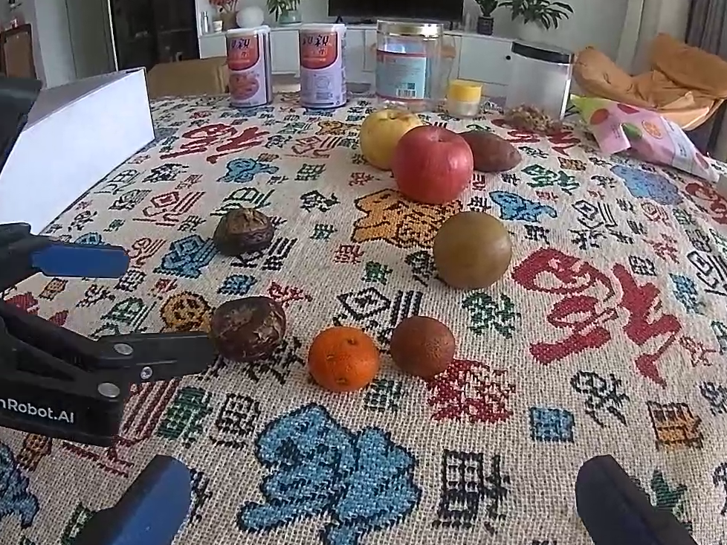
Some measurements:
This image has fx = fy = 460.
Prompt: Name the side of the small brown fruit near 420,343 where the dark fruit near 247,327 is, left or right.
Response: left

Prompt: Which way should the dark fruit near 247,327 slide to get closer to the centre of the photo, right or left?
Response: right

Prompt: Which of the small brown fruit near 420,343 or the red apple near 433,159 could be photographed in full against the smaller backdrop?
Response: the small brown fruit

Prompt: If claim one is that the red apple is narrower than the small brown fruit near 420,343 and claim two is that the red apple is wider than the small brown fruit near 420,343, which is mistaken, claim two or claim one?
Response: claim one

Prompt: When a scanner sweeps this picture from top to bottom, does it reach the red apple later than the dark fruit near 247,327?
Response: no

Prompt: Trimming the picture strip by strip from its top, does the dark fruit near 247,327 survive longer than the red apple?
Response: yes

